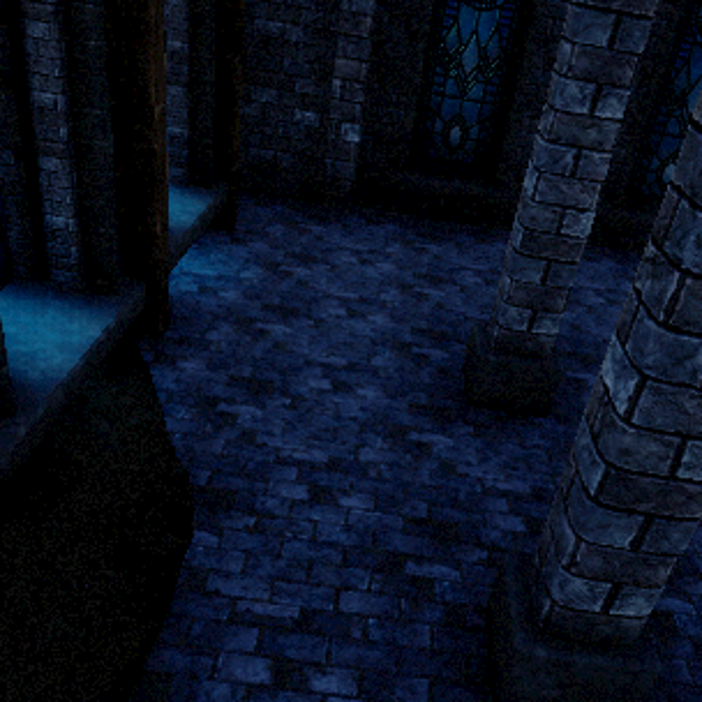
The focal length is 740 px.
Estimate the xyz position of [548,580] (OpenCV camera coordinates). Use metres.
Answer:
(0.94, 1.10, 3.34)

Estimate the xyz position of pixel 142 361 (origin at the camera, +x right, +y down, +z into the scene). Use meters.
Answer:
(-1.70, 0.13, 6.21)

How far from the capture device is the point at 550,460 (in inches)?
223

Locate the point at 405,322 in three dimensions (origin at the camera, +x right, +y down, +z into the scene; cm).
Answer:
(57, -24, 760)

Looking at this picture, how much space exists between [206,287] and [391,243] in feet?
9.38

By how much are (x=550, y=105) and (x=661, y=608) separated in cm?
348

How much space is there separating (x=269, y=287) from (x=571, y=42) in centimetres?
387

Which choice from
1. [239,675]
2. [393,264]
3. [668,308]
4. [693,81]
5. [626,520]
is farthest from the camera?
[693,81]

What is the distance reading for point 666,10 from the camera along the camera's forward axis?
9.47 meters

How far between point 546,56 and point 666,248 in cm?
793

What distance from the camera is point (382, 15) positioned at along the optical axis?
32.2 ft

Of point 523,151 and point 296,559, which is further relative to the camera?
point 523,151

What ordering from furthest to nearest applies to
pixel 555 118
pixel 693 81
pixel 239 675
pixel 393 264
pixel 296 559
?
1. pixel 693 81
2. pixel 393 264
3. pixel 555 118
4. pixel 296 559
5. pixel 239 675

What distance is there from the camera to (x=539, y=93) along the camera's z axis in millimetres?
10000

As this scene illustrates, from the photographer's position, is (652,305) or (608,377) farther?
(608,377)

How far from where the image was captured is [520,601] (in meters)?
3.55

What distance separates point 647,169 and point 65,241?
8105mm

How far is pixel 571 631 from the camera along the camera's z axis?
3.33 m

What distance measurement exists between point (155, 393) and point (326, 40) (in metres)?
5.84

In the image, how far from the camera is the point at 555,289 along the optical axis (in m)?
5.80

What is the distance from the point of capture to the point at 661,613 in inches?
169

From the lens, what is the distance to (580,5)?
5.02m

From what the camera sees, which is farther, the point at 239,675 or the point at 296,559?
the point at 296,559
